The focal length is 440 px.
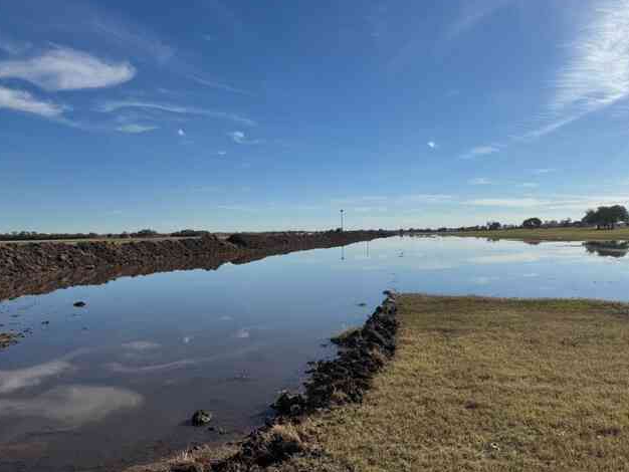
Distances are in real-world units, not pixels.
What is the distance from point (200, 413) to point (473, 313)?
13433mm

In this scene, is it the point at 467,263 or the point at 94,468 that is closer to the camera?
the point at 94,468

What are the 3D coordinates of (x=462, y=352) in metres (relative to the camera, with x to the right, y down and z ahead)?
(4.37, 3.46, 12.83)

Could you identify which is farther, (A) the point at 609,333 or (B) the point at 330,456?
(A) the point at 609,333

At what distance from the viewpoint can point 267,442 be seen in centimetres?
755

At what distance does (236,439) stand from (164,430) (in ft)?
5.95

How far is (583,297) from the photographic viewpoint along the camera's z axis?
24.3 meters

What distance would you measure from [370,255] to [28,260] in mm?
46684

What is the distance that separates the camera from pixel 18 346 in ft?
55.2

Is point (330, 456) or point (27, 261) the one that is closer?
point (330, 456)

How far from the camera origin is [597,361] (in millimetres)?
11625

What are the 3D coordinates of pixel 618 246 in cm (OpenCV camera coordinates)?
(4986, 181, 7231)

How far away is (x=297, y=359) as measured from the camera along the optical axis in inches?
586

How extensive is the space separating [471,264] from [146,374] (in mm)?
40926

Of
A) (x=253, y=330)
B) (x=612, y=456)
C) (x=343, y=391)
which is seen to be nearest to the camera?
(x=612, y=456)

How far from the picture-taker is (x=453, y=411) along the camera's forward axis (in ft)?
27.7

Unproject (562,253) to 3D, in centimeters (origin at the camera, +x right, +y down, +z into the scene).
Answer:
(3392, 248, 6024)

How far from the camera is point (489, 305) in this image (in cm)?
2134

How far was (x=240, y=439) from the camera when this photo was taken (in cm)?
889

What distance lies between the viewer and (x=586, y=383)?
9.92 metres

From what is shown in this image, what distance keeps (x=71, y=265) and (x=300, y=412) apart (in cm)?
5193

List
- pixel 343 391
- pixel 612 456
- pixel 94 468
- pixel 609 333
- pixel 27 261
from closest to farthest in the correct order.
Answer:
pixel 612 456 → pixel 94 468 → pixel 343 391 → pixel 609 333 → pixel 27 261

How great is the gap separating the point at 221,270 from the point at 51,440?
38605mm
